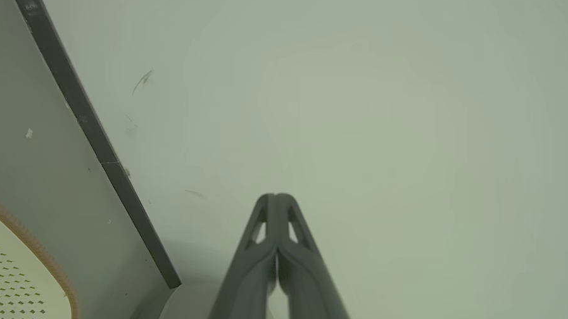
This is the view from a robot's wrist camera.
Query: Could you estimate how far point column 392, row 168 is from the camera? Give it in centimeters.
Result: That's 57.4 cm.
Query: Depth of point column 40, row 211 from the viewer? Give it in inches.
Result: 19.0 in.
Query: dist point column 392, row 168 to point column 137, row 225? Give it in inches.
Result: The distance is about 23.2 in.
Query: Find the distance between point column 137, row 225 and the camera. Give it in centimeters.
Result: Maybe 72.6 cm.
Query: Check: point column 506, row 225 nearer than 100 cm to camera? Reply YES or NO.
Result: YES
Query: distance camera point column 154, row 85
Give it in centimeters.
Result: Close to 54.1 cm.
